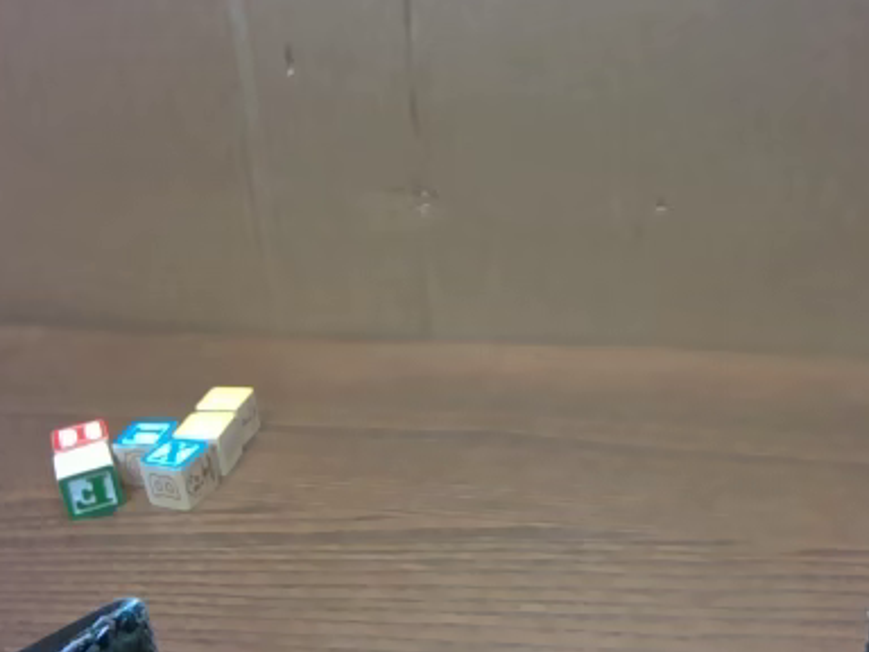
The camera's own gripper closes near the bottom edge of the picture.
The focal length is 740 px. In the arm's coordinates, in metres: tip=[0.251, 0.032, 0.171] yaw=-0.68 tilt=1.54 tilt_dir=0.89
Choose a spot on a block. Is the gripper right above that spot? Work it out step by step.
Block: pixel (177, 467)
Going straight down, the gripper lands: below the picture
Error right in the picture ≈ -0.194 m
Error up in the picture ≈ 0.282 m
Picture right, in the arm's axes = (cos(yaw), sin(yaw)) = (cos(-0.68), sin(-0.68)) = (0.778, -0.629)
Picture up, in the arm's axes = (-sin(yaw), cos(yaw)) = (0.629, 0.778)
Move = error right · picture right + error up · picture up = -0.194 · (0.778, -0.629) + 0.282 · (0.629, 0.778) = (0.026, 0.341) m
New position = tip + move = (0.251, 0.032) + (0.026, 0.341) = (0.277, 0.373) m
Length of the move = √(0.026² + 0.341²) = 0.342 m
Lined up (within 0.02 m)? 0.342 ≥ 0.02, so no
